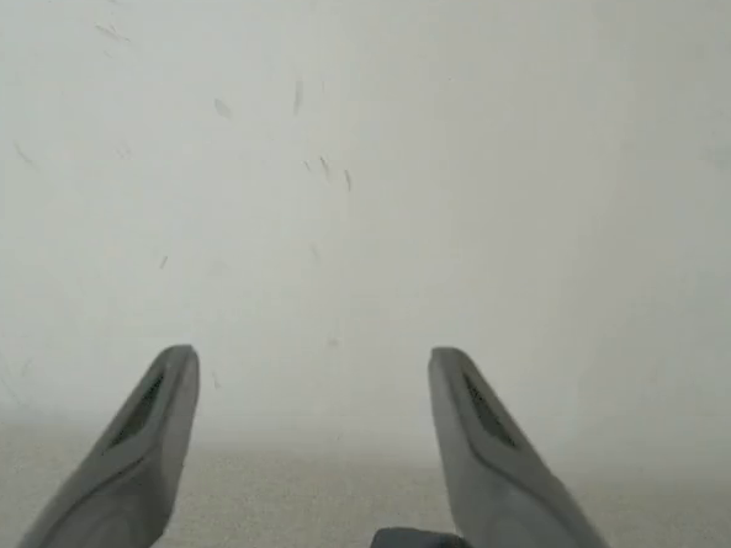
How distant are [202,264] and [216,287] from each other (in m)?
0.025

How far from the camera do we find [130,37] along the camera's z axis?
461 millimetres

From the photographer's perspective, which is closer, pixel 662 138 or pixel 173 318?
pixel 662 138

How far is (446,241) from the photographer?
0.486 metres

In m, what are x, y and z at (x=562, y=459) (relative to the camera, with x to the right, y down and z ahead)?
(0.171, 0.164, 0.548)

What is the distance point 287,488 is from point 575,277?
0.880ft

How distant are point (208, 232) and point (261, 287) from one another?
0.219ft

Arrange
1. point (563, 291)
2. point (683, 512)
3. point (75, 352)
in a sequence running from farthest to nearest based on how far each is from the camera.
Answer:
point (75, 352), point (563, 291), point (683, 512)

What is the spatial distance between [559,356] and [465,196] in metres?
0.156

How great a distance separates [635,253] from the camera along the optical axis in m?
0.465

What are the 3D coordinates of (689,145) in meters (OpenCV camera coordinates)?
(0.217, -0.086, 0.429)

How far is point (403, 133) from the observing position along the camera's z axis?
0.457 m

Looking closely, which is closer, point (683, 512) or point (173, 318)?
point (683, 512)

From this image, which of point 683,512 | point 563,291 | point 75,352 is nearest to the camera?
point 683,512

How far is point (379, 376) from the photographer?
549 mm

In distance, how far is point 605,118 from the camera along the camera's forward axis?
431 millimetres

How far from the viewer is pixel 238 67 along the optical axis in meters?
0.457

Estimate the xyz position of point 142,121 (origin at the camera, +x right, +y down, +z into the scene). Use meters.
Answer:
(-0.184, -0.125, 0.488)

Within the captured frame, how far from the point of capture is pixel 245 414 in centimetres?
59.4

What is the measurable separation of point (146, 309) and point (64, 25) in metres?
0.254

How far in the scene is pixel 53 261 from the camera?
1.850 ft

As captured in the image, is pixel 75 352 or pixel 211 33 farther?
pixel 75 352

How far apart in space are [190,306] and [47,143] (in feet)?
0.621
